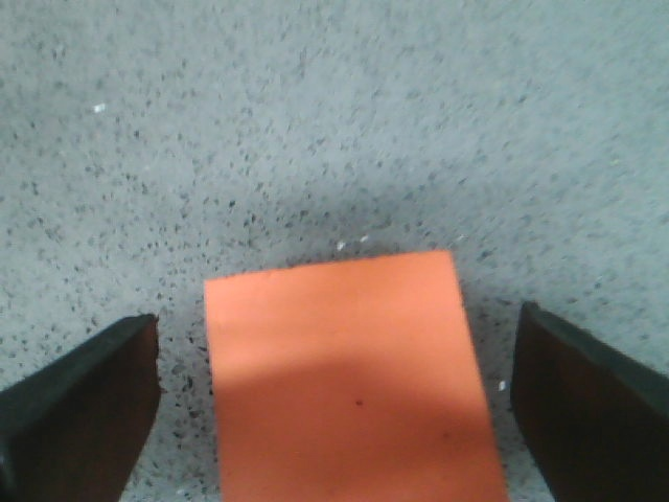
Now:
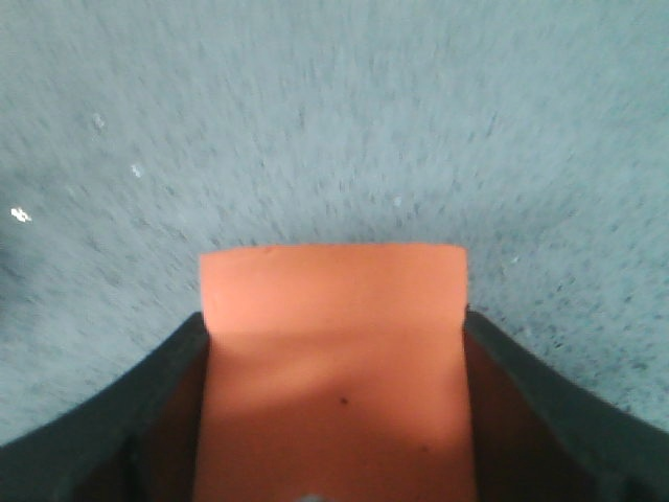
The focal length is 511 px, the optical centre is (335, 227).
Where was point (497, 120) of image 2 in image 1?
[531, 86]
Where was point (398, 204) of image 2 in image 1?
[410, 172]
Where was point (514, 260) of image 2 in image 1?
[544, 247]
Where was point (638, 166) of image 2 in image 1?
out of view
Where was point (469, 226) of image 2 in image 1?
[493, 205]
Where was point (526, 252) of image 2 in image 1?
[559, 240]
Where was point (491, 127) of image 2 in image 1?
[525, 93]
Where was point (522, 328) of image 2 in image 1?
hidden
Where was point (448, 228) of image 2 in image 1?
[468, 205]
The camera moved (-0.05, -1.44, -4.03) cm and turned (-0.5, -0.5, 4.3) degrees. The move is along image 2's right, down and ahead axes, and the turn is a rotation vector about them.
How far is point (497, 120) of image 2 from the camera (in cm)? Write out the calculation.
Same point in image 1: (531, 86)
Lens distortion: small
Without the rotation = (531, 86) rotated by (0.5, 0.5, -4.3) degrees = (525, 66)
Shift in y = 66 - 120 = -54 px
Pixels from centre = 66 - 227 = -161 px
Depth = (focal length * move down - pixels from centre * move ahead) / shift = (511 * (-1.44) - (-161) * (-4.03)) / (-54) = (-735.84 - 648.83) / (-54) = -1384.67 / (-54) = 25.6 cm
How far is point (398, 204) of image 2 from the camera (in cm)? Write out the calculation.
Same point in image 1: (410, 172)
Lens distortion: small
Without the rotation = (410, 172) rotated by (0.5, 0.5, -4.3) degrees = (410, 162)
Shift in y = 162 - 204 = -42 px
Pixels from centre = 162 - 227 = -65 px
Depth = (focal length * move down - pixels from centre * move ahead) / shift = (511 * (-1.44) - (-65) * (-4.03)) / (-42) = (-735.84 - 261.95) / (-42) = -997.79 / (-42) = 23.8 cm
